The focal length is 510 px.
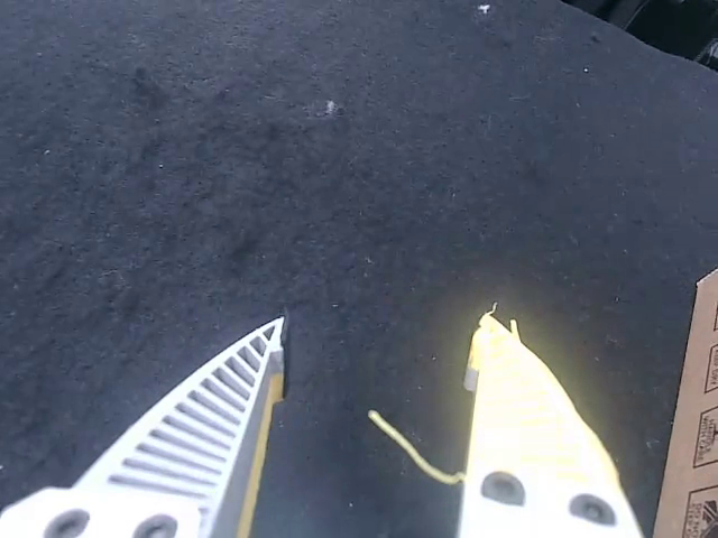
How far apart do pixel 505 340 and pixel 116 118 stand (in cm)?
18.9

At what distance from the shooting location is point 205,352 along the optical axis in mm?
178

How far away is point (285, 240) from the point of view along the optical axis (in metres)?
0.207

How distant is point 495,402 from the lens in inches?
4.08

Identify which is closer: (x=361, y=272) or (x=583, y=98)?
(x=361, y=272)

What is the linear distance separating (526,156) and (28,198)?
0.225 m

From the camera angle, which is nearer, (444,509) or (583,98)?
(444,509)

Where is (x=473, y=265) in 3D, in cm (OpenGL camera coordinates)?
(5.5, -0.1, -21.9)

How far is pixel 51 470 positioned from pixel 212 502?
10.6 centimetres

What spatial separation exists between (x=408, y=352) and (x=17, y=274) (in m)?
0.143

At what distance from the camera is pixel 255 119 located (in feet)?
0.778

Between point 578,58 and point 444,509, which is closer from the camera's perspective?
point 444,509

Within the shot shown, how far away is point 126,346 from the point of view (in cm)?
17.4

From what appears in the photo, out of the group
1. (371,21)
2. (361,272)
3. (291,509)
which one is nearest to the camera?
(291,509)

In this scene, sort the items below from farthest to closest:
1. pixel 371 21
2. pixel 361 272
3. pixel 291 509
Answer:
pixel 371 21
pixel 361 272
pixel 291 509

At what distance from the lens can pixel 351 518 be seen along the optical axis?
15.9 centimetres

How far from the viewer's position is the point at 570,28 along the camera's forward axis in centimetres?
33.5

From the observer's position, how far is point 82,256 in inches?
7.40

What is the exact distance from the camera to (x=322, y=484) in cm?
16.3

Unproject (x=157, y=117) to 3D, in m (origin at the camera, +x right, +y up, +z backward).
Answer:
(-0.084, 0.064, -0.227)

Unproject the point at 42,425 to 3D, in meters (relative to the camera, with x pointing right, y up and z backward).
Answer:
(-0.093, -0.050, -0.157)

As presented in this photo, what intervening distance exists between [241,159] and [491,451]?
17.1cm

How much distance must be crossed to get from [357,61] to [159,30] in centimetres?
10.1
